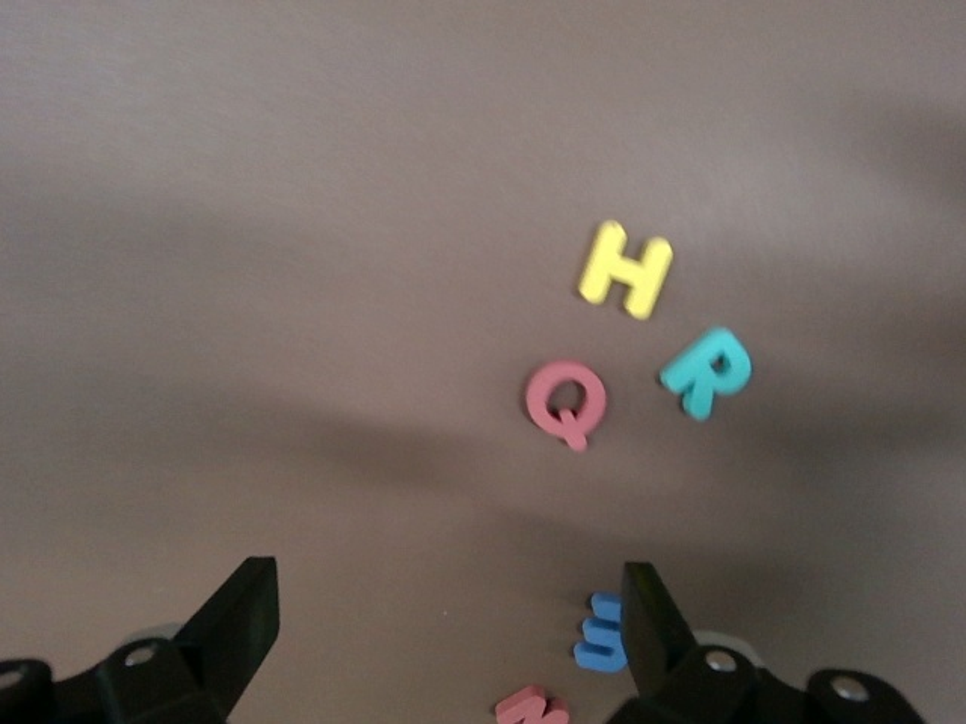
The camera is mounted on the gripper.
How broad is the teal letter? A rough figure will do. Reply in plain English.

About 32 millimetres across.

